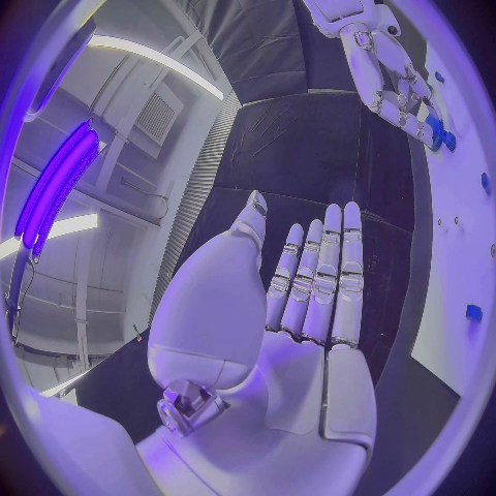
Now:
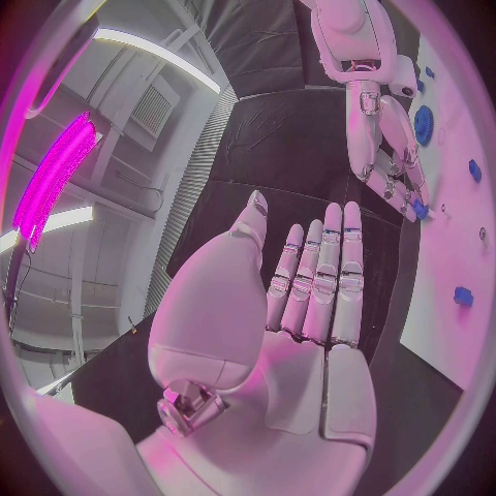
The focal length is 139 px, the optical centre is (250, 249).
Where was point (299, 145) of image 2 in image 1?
[303, 150]
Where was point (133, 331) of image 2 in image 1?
[138, 339]
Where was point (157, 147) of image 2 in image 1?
[162, 154]
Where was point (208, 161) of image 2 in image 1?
[212, 168]
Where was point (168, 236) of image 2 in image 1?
[174, 243]
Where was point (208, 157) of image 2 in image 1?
[212, 164]
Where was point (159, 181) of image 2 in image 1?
[164, 188]
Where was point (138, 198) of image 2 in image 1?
[144, 205]
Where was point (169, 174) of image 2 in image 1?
[174, 181]
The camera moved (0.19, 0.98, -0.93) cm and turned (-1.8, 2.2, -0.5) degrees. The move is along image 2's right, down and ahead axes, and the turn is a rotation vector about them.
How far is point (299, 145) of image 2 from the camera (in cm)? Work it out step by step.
In image 1: (303, 150)
Lens distortion: too large to triangulate
Estimated depth ≈ 76.3 cm
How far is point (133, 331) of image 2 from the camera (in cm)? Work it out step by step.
In image 1: (138, 339)
Lens distortion: too large to triangulate
Estimated depth ≈ 57.8 cm
